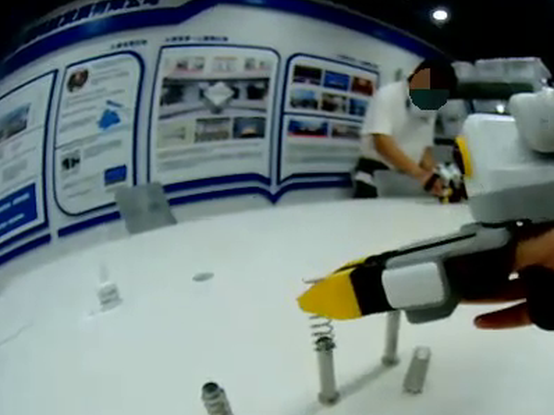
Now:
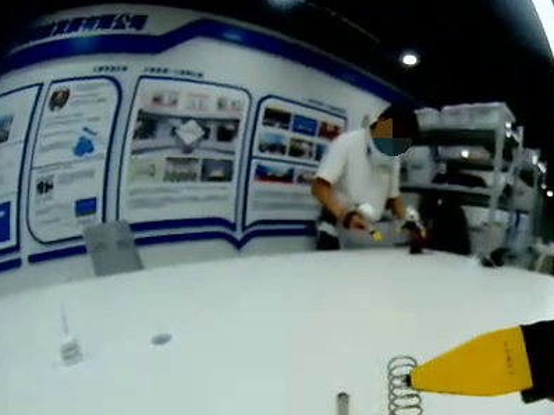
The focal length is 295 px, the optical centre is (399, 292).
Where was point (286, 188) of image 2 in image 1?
[320, 142]
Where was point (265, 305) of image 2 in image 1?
[307, 244]
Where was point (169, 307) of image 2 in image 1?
[209, 250]
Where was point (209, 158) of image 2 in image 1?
[240, 116]
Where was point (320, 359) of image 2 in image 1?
hidden
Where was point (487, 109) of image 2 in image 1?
[522, 63]
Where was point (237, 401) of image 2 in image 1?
[282, 325]
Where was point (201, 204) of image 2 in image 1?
[234, 161]
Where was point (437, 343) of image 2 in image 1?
hidden
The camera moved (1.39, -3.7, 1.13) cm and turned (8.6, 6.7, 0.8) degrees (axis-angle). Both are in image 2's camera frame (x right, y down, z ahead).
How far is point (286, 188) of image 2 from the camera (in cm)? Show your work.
In image 1: (320, 142)
Lens distortion: too large to triangulate
Estimated depth ≈ 224.8 cm
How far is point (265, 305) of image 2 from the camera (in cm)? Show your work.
In image 1: (307, 244)
Lens distortion: too large to triangulate
Estimated depth ≈ 57.6 cm
